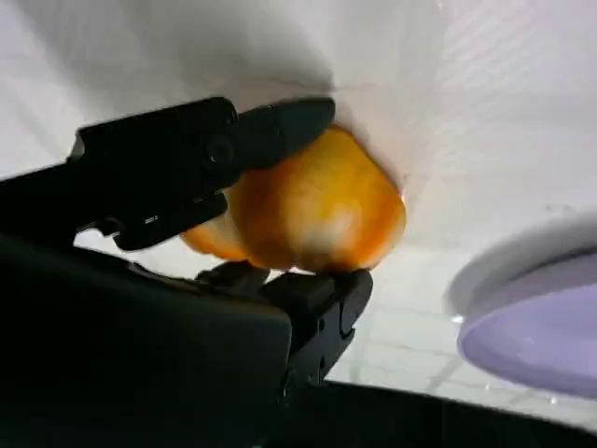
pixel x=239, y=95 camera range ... 13.4 cm.
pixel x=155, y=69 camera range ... 13.4 cm.
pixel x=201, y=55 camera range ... 12.4 cm.
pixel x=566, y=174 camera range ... 12.9 cm.
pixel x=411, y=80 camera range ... 11.3 cm.
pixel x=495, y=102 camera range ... 11.3 cm.
